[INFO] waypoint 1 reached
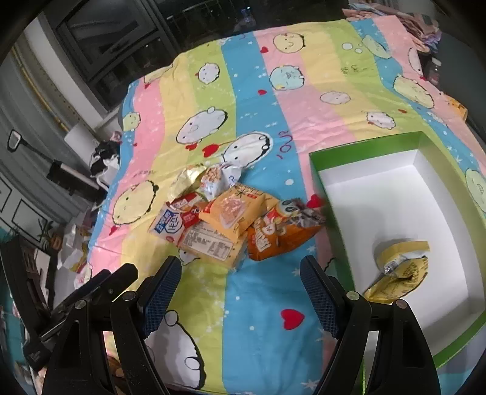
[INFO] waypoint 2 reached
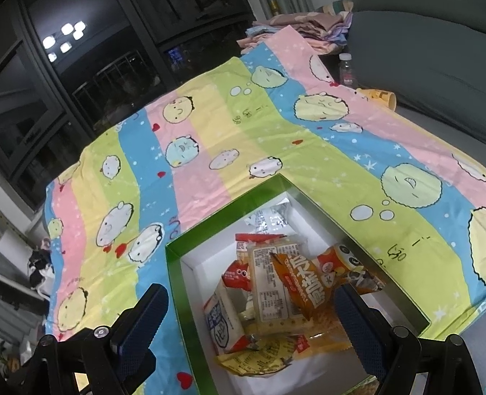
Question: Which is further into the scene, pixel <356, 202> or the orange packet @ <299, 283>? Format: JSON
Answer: {"estimate": "pixel <356, 202>"}

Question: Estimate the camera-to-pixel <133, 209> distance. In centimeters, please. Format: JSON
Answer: {"estimate_cm": 58.3}

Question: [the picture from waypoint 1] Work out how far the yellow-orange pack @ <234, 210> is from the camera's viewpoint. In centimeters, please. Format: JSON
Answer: {"estimate_cm": 24.5}

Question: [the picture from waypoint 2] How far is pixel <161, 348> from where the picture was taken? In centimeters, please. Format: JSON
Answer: {"estimate_cm": 25.4}

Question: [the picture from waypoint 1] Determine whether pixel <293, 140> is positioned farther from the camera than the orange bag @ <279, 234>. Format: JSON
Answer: {"estimate": true}

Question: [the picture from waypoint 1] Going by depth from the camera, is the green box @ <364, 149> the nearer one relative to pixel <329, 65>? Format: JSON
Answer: {"estimate": true}

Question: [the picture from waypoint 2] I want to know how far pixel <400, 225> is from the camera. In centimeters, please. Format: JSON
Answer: {"estimate_cm": 25.5}

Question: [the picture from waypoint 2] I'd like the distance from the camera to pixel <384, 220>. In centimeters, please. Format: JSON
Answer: {"estimate_cm": 27.2}

